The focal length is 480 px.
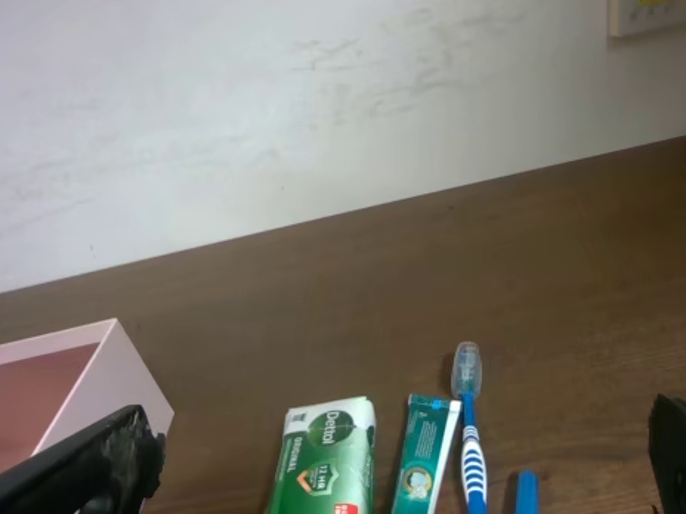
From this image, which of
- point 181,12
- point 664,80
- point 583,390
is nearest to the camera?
point 583,390

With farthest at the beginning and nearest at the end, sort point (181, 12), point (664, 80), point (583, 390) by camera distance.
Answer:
point (664, 80) → point (181, 12) → point (583, 390)

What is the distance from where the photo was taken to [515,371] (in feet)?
1.056

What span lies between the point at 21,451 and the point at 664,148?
0.730m

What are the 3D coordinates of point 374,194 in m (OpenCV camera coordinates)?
(0.042, -0.081, 0.621)

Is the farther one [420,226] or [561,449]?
[420,226]

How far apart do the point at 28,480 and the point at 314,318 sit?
37.4cm

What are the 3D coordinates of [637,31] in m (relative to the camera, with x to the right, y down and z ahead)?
(0.347, -0.265, 0.532)

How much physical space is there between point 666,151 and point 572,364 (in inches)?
16.00

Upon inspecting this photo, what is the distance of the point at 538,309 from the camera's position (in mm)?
371

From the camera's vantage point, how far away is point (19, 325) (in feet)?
1.889

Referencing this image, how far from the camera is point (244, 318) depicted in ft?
1.541

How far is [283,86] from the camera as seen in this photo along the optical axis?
56.0 centimetres

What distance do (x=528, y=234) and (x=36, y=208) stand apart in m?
0.590

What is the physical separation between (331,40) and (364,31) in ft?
0.124

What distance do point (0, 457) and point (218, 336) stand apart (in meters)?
0.178

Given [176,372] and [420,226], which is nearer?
[176,372]

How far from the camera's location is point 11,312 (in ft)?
2.022

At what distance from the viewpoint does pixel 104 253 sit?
0.655 m

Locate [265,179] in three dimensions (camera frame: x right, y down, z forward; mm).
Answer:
(-96, -97, 610)

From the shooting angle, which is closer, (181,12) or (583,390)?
(583,390)

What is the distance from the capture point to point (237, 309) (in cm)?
48.8

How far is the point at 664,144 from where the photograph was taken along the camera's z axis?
580 millimetres
